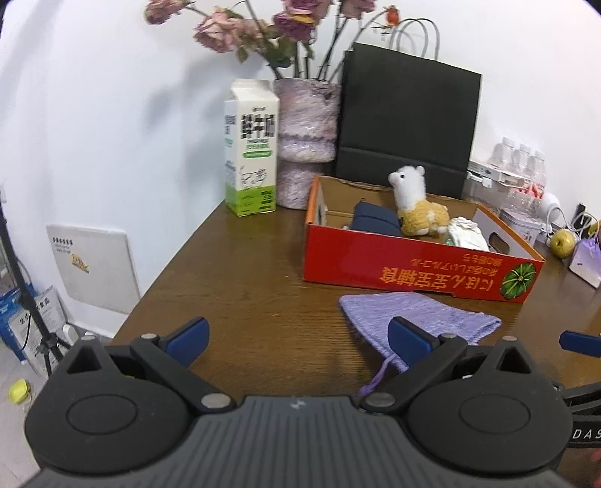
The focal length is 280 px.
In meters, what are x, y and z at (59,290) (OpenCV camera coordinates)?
(-1.018, 0.170, 0.858)

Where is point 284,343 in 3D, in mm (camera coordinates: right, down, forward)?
(-13, 81, 237)

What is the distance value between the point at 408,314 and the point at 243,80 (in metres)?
0.419

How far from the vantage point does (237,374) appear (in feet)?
0.663

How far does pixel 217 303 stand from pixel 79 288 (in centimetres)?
93.7

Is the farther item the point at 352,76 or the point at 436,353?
the point at 352,76

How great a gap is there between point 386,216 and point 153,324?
0.314 m

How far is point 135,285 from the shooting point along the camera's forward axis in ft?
2.581

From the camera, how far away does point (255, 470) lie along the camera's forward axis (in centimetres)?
3.8

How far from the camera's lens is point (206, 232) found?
0.411 m

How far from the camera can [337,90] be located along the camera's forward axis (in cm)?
42.8

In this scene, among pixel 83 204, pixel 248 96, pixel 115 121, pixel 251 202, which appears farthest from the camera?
pixel 83 204

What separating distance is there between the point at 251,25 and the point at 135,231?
61.4cm

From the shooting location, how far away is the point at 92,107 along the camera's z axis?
1.744 ft

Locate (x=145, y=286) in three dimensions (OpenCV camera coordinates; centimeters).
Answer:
(-48.9, 11.6, 79.6)

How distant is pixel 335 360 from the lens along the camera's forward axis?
223 millimetres

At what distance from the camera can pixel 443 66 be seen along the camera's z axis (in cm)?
37.3

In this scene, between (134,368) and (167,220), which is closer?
(134,368)

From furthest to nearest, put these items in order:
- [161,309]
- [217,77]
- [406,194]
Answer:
[217,77] → [406,194] → [161,309]

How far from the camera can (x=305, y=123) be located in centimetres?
43.3

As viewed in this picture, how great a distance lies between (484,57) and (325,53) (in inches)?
14.90

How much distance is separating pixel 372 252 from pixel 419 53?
0.489 m

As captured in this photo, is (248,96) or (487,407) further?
(248,96)
